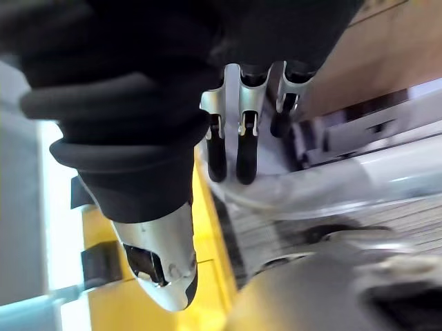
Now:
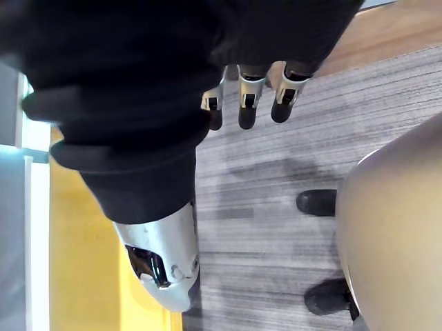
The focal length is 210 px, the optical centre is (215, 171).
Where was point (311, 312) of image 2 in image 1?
out of view
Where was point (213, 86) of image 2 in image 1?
on the gripper
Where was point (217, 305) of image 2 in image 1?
out of view
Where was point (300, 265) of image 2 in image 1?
out of view
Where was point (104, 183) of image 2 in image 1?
on the gripper
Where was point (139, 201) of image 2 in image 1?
on the gripper
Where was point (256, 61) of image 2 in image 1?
on the gripper
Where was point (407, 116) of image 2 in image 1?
out of view
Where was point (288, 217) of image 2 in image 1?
out of view
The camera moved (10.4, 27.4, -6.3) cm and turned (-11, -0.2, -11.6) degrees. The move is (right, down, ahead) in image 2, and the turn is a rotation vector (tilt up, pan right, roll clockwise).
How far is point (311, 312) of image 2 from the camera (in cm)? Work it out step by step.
Match in image 1: out of view, so can't triangulate
Depth by eye: about 53.1 cm
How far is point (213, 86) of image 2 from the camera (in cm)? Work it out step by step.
Match in image 1: it moves with the camera, so can't triangulate
Depth by eye: about 6.2 cm
